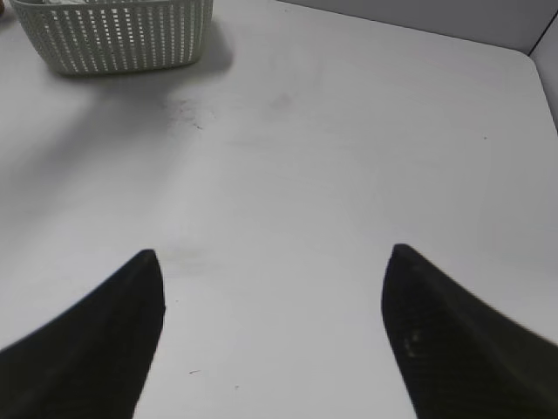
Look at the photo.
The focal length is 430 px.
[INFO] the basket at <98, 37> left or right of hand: left
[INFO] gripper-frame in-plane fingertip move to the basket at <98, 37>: left by 17 centimetres, then up by 4 centimetres
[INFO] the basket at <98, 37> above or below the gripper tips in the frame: above
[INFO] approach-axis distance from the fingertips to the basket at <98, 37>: 37 centimetres
